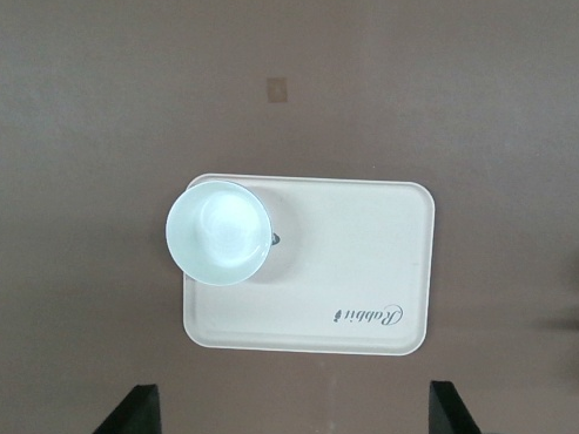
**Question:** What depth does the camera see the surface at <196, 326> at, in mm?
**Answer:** 591 mm

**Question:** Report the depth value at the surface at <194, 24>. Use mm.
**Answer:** 552 mm

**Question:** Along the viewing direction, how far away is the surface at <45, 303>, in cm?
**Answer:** 60.7 cm

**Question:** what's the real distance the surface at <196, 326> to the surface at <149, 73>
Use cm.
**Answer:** 31.9 cm

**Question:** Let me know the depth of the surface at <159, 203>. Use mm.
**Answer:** 580 mm

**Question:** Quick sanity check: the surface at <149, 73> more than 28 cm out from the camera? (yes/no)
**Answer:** yes

